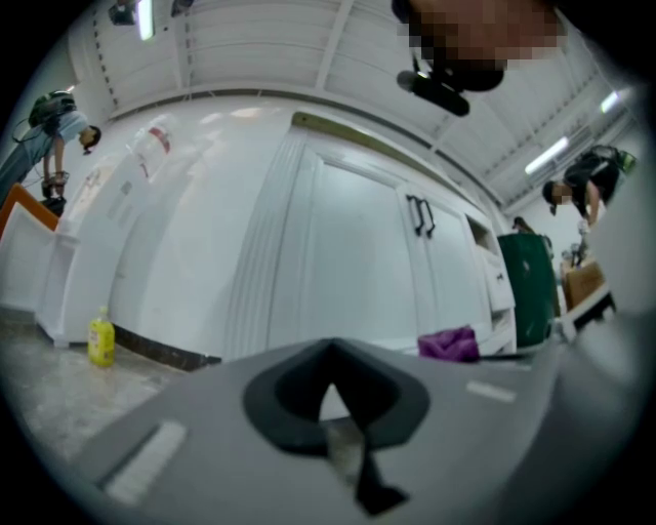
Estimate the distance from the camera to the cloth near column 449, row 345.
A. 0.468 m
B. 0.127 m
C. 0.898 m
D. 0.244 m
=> B
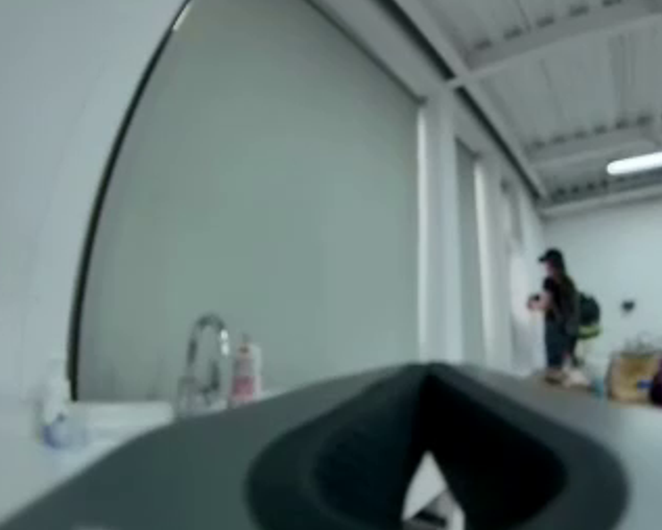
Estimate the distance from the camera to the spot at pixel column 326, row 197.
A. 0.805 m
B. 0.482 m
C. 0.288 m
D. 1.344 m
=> D
